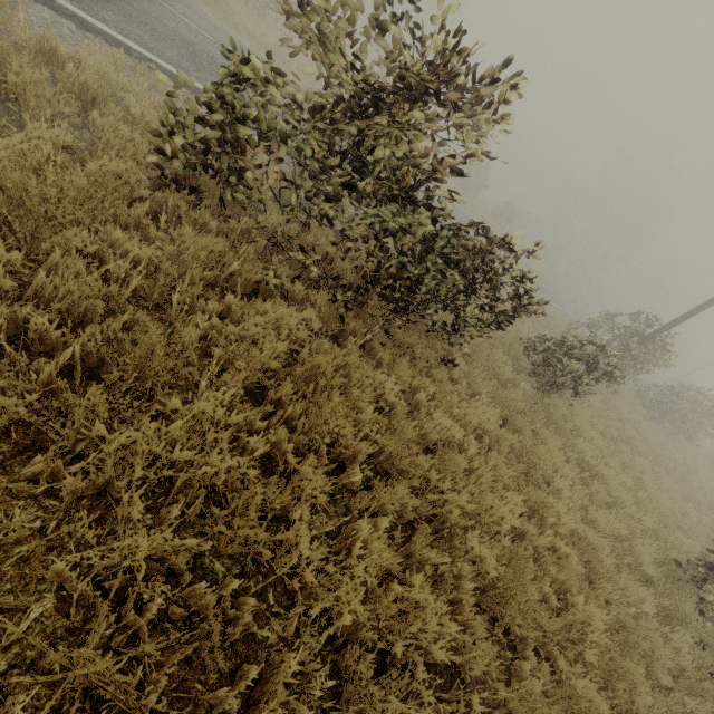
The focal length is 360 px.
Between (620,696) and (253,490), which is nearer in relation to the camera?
(253,490)

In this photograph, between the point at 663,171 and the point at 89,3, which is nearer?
the point at 89,3

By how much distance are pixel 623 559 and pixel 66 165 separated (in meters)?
9.41

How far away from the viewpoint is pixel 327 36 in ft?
11.7

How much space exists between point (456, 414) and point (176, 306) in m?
3.93

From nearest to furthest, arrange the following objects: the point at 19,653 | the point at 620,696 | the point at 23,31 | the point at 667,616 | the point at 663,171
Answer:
the point at 19,653 → the point at 620,696 → the point at 23,31 → the point at 667,616 → the point at 663,171

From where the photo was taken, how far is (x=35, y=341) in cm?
257

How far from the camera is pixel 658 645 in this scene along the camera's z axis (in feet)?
15.5

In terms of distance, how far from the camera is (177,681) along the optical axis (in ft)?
6.72

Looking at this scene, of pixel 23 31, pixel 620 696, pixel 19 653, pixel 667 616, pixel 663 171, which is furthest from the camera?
pixel 663 171

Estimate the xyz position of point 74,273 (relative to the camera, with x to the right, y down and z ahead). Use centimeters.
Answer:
(-205, -60, 259)

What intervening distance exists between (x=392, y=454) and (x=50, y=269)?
3.55 m

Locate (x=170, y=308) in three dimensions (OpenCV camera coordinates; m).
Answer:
(-1.92, -0.50, 3.66)

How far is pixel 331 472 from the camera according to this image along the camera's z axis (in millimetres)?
3689

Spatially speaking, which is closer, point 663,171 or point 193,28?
point 193,28

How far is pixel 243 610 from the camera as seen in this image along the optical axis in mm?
2336

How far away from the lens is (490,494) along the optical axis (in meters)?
4.17

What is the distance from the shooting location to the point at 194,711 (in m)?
2.02

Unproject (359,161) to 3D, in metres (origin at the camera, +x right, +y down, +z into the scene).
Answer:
(0.03, -2.10, 3.82)

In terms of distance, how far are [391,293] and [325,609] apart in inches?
198

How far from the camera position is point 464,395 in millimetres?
6320
